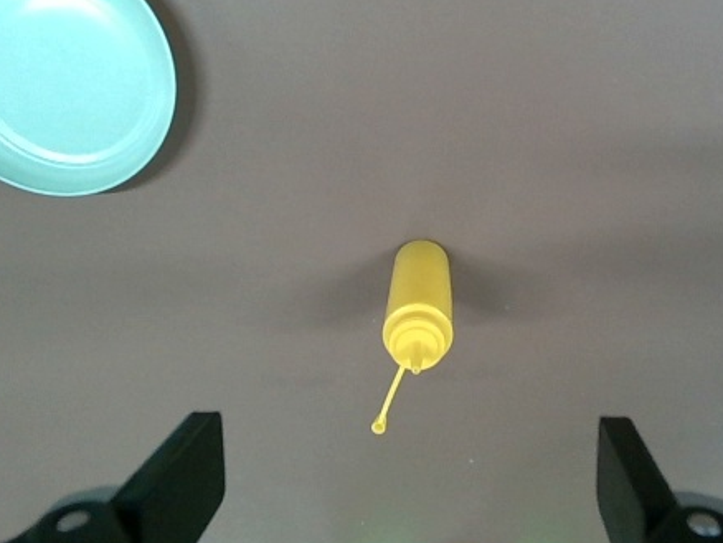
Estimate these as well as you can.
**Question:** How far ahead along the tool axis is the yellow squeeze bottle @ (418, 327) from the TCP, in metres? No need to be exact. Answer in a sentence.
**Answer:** Along where the gripper points, the separation between its tips and the yellow squeeze bottle @ (418, 327) is 0.25 metres.

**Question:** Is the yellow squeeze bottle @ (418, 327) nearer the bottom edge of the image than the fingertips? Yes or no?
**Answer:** No.

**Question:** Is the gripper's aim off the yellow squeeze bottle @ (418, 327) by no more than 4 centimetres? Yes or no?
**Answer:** no

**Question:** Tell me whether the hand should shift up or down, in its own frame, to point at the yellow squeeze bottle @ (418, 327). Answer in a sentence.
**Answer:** To aim directly at the yellow squeeze bottle @ (418, 327), the end effector must shift, in its own frame, down.

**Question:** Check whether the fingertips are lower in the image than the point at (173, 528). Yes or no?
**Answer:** No.

